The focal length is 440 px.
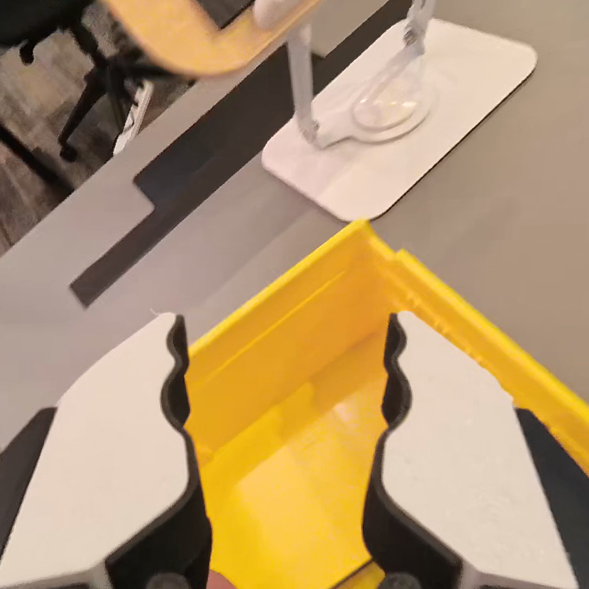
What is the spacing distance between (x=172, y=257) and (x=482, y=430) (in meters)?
0.408

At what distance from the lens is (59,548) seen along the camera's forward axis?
0.059 meters

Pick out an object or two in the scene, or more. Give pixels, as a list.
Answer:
- yellow bin (499, 364)

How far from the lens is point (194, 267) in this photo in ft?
1.427

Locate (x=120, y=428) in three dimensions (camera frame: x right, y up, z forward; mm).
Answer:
(-34, -26, 81)

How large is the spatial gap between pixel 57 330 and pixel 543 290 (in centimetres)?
44.8

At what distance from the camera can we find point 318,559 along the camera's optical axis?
25.9 cm

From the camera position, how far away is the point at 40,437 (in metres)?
0.078

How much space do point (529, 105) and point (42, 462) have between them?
17.42 inches

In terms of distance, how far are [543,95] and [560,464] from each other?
1.340 feet

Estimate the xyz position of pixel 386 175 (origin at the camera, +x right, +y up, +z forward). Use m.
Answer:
(0.081, 0.101, 0.406)

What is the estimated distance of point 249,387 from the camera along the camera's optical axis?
0.292m

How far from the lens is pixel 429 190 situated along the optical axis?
38.7cm

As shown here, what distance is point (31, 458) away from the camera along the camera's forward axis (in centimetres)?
7.4

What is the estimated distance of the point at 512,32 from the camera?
17.64 inches
